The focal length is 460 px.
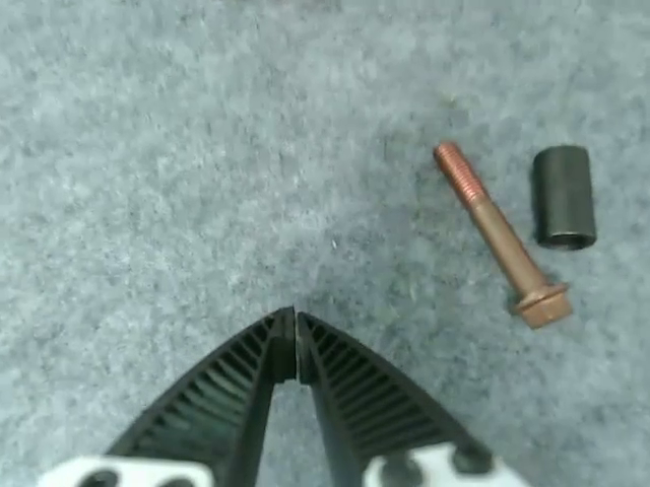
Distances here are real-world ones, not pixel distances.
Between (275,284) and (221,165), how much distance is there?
0.054 metres

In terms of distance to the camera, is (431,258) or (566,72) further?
(566,72)

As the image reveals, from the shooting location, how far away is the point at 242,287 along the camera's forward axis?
16.7 centimetres

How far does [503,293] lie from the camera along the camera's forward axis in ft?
0.532

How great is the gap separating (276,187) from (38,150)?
10.0 cm

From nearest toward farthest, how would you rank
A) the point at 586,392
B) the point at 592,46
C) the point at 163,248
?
1. the point at 586,392
2. the point at 163,248
3. the point at 592,46

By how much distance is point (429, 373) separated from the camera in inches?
6.08

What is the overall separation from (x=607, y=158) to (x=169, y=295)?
175mm

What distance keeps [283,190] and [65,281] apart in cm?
8.7

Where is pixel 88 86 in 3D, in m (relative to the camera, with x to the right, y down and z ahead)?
(-0.101, -0.068, 0.198)

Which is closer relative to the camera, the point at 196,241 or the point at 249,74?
the point at 196,241

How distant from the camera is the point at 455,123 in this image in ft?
0.610

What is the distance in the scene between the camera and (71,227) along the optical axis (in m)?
0.176

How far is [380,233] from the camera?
0.171 m

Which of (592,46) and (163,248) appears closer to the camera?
(163,248)

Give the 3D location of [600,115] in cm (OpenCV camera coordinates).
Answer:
(11.1, -5.2, 18.5)

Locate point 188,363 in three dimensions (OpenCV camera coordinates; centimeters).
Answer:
(-4.7, 4.1, 15.8)

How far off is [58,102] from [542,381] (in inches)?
8.59

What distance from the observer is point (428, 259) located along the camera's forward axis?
0.549ft

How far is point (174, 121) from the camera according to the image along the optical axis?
0.626 ft

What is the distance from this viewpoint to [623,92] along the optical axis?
18.8 cm

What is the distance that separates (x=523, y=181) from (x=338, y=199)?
7.1 cm

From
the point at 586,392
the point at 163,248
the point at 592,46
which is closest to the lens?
the point at 586,392
